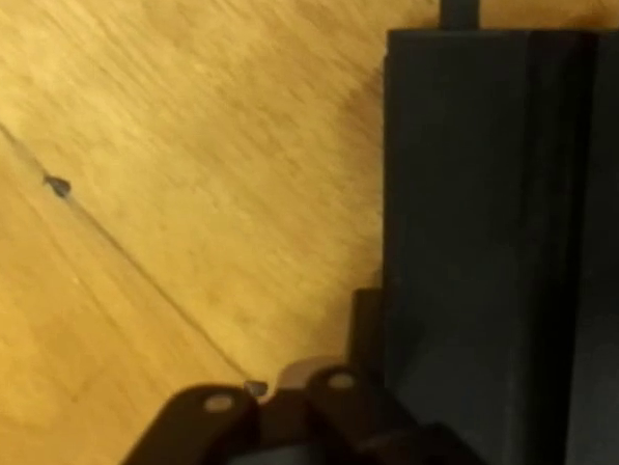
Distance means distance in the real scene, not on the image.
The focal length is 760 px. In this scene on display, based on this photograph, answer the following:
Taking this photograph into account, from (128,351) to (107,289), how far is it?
1.7cm

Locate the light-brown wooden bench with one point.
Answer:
(196, 57)

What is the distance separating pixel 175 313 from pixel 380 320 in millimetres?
66

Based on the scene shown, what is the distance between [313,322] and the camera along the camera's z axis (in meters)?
0.192

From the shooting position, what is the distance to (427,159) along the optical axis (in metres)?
0.146

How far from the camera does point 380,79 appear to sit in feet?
0.567

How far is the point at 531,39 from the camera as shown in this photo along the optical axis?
139mm

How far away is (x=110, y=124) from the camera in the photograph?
182 mm

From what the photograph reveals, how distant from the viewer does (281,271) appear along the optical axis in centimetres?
18.9

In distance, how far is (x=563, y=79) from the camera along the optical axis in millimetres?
146

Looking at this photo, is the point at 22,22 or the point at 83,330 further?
the point at 83,330

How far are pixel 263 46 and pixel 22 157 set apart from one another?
0.063 metres

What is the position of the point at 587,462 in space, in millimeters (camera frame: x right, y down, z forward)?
(61, 50, 161)

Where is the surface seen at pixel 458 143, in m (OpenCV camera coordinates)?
(0.029, -0.017, 0.144)

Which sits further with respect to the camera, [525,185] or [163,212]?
[163,212]

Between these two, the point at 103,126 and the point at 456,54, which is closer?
the point at 456,54

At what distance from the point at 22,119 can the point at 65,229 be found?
2.7 cm

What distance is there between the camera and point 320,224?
184mm
